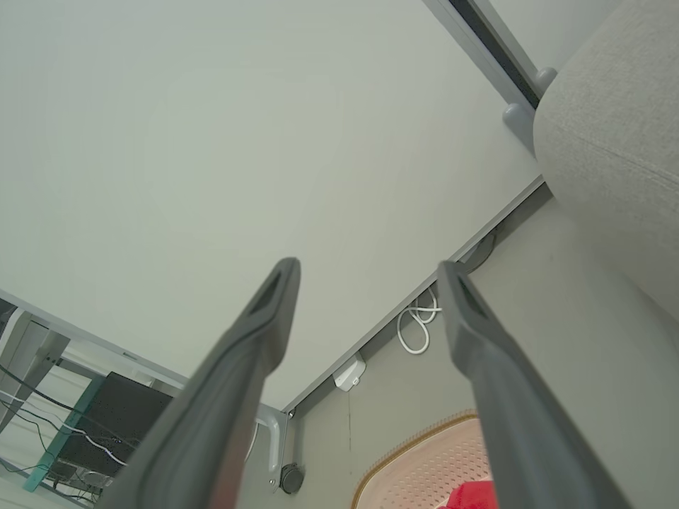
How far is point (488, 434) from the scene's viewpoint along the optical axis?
6.7 centimetres

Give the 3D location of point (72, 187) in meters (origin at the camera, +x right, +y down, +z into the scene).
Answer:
(-0.476, -0.119, 0.644)

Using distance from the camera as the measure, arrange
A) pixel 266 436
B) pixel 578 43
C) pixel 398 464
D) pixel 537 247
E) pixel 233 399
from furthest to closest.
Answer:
pixel 266 436 > pixel 537 247 > pixel 578 43 > pixel 398 464 > pixel 233 399

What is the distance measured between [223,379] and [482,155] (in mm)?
675

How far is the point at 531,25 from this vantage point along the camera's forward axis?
1.745 ft

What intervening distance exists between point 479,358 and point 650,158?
0.24 meters

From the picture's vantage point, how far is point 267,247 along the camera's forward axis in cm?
71.8

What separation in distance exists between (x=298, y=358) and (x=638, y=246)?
76.4 centimetres

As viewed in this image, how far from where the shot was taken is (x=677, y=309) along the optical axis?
0.27 m

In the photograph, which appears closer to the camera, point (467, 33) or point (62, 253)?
point (467, 33)

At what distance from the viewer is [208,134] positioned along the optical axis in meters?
0.60

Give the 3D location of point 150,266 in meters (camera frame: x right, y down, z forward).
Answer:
(-0.382, 0.024, 0.729)

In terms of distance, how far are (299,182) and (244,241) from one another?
16.7cm

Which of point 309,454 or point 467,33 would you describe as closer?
point 467,33

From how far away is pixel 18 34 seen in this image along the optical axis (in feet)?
1.72

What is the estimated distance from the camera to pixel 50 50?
0.54m

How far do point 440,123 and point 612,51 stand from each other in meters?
0.34

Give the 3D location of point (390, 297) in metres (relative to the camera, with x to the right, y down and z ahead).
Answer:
(0.118, 0.100, 0.798)

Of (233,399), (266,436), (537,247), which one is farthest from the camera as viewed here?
(266,436)

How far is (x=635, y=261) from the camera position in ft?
0.90

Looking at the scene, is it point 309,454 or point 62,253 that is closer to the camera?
point 62,253

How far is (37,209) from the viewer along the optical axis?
26.06 inches

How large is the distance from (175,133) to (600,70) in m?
0.60
